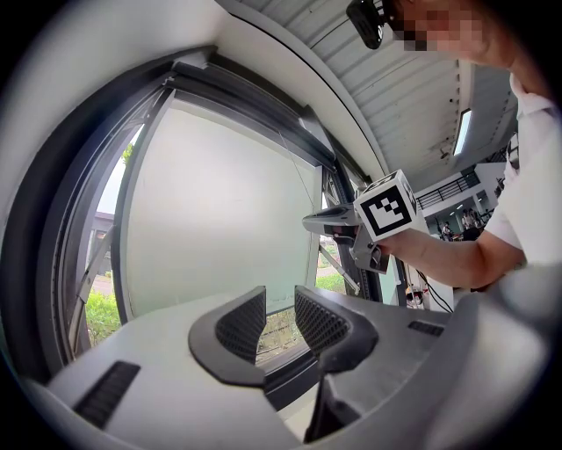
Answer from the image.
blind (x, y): (219,212)
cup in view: 0
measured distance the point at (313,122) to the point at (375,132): 136.9 centimeters
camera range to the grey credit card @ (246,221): not in the image
